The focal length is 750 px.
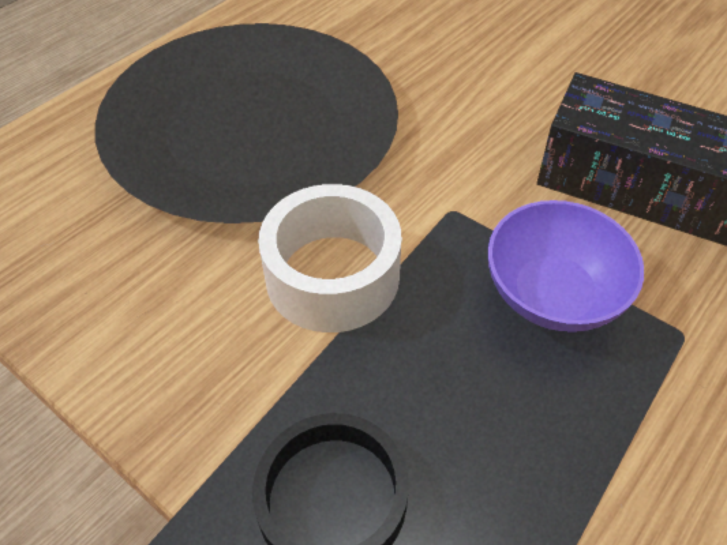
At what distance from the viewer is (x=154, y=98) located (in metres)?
0.678

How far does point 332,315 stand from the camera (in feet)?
1.714

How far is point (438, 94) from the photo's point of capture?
2.287 feet

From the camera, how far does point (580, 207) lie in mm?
557

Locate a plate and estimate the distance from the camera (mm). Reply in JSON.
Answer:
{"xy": [244, 120], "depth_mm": 669}

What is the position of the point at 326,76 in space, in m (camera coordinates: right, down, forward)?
(-0.034, -0.183, 0.699)

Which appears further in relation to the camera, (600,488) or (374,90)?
(374,90)

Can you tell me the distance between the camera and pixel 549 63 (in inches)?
28.57

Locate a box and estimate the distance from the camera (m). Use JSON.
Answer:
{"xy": [685, 168], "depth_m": 0.546}

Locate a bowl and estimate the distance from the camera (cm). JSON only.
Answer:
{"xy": [565, 265], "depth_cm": 56.9}

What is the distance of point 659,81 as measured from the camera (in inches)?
27.94

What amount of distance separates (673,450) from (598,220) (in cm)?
17.3

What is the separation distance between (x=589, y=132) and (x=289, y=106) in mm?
270

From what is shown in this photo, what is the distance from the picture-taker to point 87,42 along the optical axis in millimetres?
1806

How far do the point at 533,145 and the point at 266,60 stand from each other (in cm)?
26.6

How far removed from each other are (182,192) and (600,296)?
13.18 inches

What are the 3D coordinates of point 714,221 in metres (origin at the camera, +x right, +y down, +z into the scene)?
(0.275, -0.040, 0.571)

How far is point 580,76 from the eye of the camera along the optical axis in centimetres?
60.6
